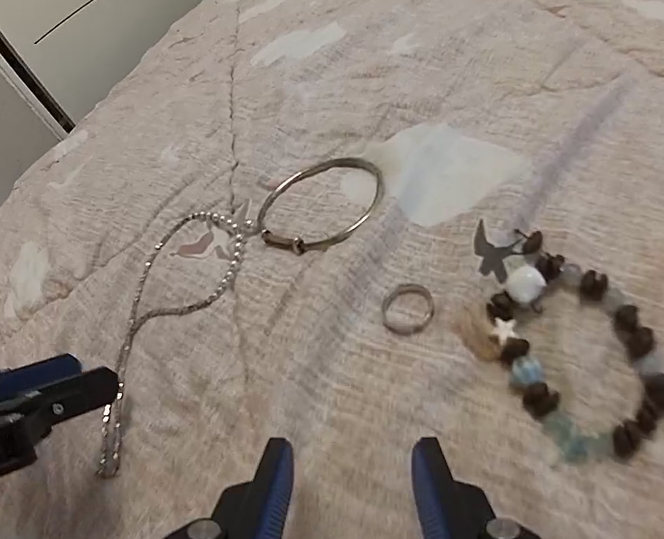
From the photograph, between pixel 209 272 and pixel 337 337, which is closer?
pixel 337 337

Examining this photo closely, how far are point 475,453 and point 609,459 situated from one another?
0.043 metres

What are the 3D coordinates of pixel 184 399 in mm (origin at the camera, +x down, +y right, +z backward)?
(57, -67, -180)

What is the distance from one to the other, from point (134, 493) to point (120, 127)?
40.5 cm

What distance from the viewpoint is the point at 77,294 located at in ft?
0.858

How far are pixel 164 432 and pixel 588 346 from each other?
0.177 metres

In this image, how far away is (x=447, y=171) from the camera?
0.192 m

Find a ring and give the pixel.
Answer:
(409, 306)

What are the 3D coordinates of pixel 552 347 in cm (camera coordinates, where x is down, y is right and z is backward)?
(2.4, 7.3, -12.7)

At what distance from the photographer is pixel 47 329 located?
0.853ft

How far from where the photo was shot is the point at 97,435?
0.637 feet

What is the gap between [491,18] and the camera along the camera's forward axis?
0.955ft

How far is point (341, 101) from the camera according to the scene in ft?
0.885

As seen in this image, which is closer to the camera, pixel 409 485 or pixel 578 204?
pixel 409 485

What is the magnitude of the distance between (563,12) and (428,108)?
194 mm

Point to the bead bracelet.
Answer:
(582, 349)

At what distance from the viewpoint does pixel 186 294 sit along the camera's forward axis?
21.3 centimetres

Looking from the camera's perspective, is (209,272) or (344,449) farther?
(209,272)

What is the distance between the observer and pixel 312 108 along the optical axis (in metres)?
0.276
